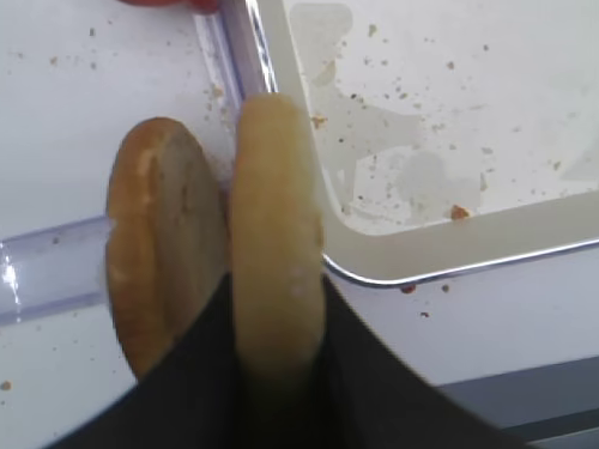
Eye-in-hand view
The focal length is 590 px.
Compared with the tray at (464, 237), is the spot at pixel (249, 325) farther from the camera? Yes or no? no
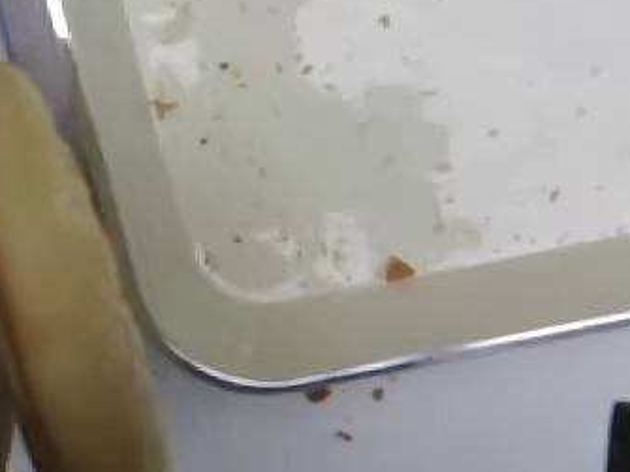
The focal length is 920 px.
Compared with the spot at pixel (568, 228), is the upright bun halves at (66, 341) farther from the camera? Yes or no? no
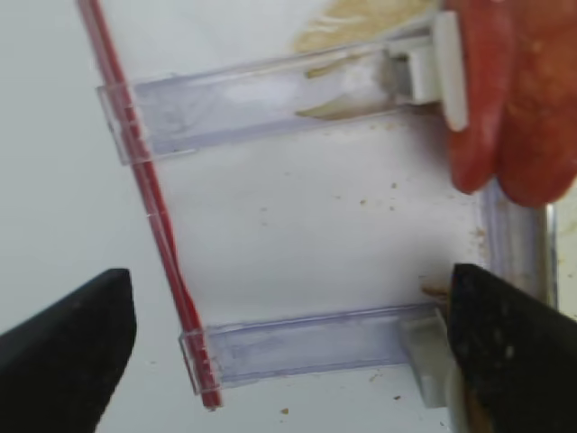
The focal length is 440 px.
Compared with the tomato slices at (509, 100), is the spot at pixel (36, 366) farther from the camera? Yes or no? no
